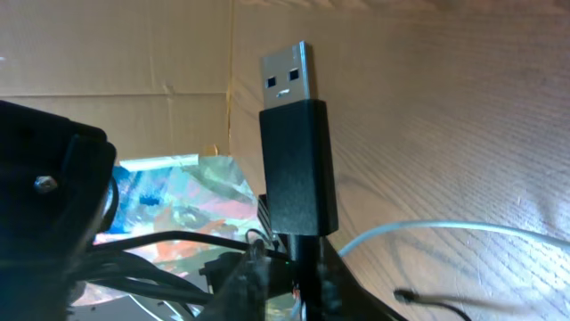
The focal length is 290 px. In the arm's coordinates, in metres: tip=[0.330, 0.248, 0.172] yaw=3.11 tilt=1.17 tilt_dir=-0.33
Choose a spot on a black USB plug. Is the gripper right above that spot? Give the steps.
Black USB plug: pixel (294, 121)
Spot straight below the gripper: (569, 201)
Gap right in the image ≈ 0.004 m
Gap up in the image ≈ 0.047 m
Image right, in the arm's axes = (cos(yaw), sin(yaw)) = (cos(3.11), sin(3.11)) = (-1.000, 0.032)
Image up, in the arm's axes = (-sin(yaw), cos(yaw)) = (-0.032, -1.000)
Move = gap right × image right + gap up × image up = 0.004 × (-1.000, 0.032) + 0.047 × (-0.032, -1.000) = (-0.006, -0.047) m
Goal = tip + move = (0.330, 0.248) + (-0.006, -0.047) = (0.324, 0.201) m
Length of the move = √((-0.006)² + (-0.047)²) = 0.047 m
Lined up (within 0.02 m)? 0.047 ≥ 0.02, so no
